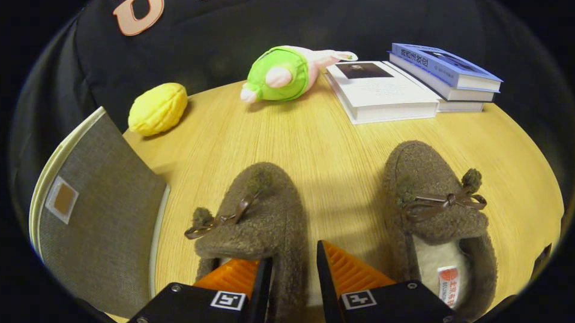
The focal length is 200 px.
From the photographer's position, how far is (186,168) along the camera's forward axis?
0.289 metres

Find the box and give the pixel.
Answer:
[97, 222]

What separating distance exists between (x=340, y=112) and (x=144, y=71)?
73.5 cm

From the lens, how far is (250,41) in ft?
1.616

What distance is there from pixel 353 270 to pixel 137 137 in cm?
59.7

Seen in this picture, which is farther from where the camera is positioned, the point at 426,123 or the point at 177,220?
the point at 426,123

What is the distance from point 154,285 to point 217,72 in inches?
26.28

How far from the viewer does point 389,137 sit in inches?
9.62

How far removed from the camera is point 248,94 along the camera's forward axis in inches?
12.57

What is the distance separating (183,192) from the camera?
0.254 metres

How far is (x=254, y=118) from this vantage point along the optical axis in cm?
34.3

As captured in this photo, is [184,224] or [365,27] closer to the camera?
[184,224]

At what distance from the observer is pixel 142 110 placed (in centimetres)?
33.8

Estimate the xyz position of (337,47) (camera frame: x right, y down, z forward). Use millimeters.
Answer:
(153, -412, 506)

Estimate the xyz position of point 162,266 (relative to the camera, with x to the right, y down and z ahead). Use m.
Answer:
(-0.153, 0.144, 0.169)

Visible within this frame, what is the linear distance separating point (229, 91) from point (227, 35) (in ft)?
0.797

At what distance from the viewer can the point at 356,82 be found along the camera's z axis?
31.1 cm
